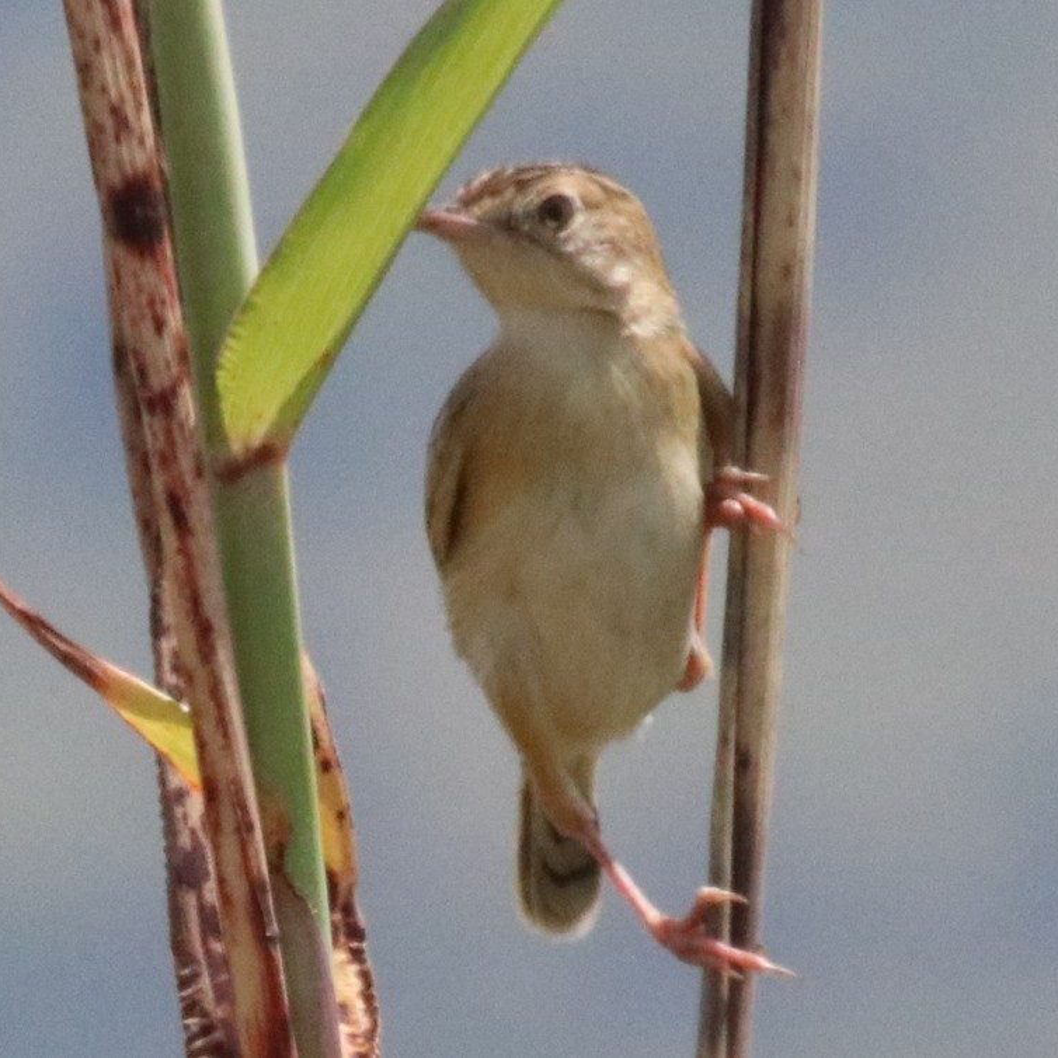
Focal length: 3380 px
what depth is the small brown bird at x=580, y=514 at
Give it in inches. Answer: The depth is 15.6 in.
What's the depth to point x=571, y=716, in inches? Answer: 16.4 in from the camera.
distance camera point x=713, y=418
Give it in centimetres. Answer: Around 40.1 cm.
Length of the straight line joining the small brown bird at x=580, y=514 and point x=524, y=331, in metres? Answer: Somewhere around 0.029 m.
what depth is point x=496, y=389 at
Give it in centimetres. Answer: Around 40.7 cm.
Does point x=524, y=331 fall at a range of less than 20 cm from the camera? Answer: No
